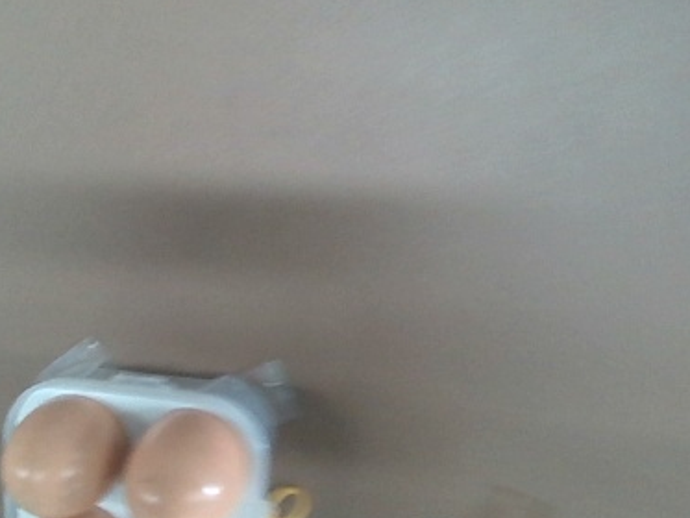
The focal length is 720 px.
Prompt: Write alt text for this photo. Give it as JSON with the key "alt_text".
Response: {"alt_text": "Blurry view with brown eggs in a pale carton at the lower left and a small yellow item beside it."}

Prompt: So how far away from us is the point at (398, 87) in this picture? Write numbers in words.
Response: Twenty-seven centimetres.

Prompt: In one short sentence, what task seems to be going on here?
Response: The robot or gripper seems to be handling or approaching items on a surface, though the exact task isn't clear.

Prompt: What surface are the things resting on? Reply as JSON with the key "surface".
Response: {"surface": "plain greyish-brown surface"}

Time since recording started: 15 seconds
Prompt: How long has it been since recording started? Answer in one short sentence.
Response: It has been 15 seconds since recording started.

